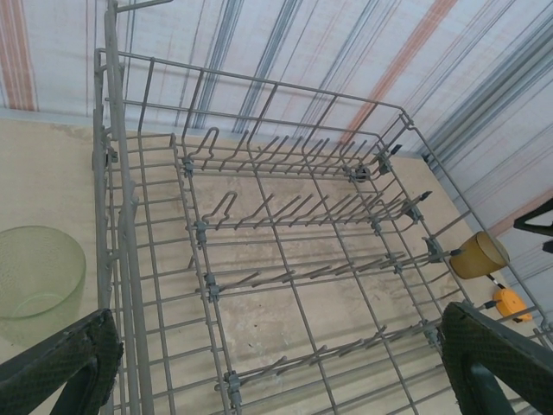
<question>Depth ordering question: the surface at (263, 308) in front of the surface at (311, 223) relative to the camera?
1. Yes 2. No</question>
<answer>1</answer>
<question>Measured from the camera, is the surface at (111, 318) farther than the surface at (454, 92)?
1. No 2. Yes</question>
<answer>1</answer>
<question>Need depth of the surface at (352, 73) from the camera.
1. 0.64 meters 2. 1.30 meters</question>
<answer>1</answer>
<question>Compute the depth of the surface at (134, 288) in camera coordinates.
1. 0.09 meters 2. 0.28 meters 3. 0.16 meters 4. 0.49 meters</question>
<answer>3</answer>
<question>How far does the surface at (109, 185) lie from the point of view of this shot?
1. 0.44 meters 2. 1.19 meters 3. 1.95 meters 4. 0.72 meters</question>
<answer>1</answer>
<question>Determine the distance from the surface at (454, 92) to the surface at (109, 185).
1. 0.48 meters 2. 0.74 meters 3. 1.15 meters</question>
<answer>2</answer>
